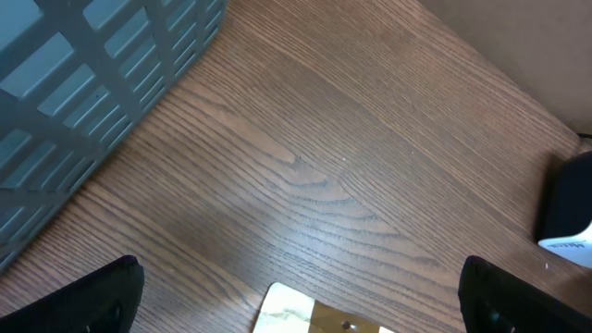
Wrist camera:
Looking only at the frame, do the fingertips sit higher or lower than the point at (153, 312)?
higher

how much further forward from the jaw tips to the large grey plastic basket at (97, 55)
about 6.6 centimeters

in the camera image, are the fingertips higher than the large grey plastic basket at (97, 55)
no

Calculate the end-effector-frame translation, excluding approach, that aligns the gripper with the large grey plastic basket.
left by 8.5 centimeters; up by 5.9 centimeters

